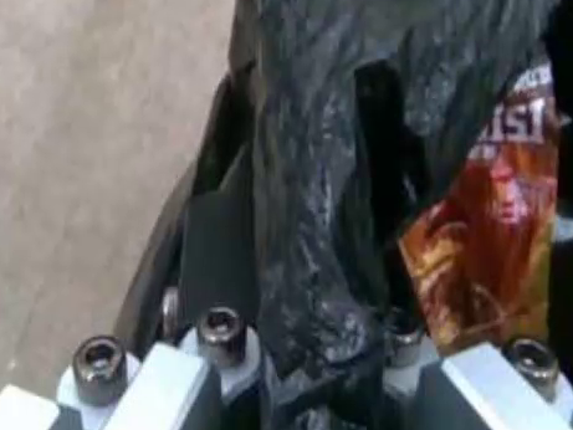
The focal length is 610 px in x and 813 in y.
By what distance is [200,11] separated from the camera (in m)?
0.51

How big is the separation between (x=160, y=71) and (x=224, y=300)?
403mm

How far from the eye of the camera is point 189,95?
18.87 inches

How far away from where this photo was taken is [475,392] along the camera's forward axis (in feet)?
0.28

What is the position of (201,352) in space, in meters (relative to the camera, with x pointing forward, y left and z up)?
(0.095, 0.014, -0.016)

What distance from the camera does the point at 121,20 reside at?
488 millimetres

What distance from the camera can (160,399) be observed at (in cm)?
8.1

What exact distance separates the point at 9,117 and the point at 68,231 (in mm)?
88

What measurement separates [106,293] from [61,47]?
0.16 m

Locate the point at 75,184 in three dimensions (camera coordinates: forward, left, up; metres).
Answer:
(0.437, 0.158, 0.017)

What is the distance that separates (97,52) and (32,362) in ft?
0.63

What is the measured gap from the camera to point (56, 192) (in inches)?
17.03

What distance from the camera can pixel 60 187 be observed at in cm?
43.5

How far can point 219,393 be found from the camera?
0.09 metres

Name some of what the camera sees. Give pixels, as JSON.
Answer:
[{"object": "orange-red wrapper", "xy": [492, 218]}]
